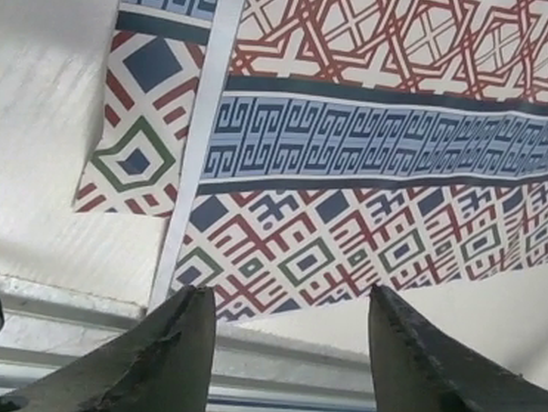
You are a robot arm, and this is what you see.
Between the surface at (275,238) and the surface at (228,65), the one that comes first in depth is the surface at (228,65).
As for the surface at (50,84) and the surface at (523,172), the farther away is the surface at (523,172).
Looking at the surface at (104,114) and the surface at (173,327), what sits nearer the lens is the surface at (173,327).
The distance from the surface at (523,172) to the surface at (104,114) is 23.8 centimetres.
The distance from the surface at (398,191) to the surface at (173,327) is 19.3 centimetres.
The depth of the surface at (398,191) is 28.1 centimetres.
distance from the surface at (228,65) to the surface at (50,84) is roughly 5.6 centimetres
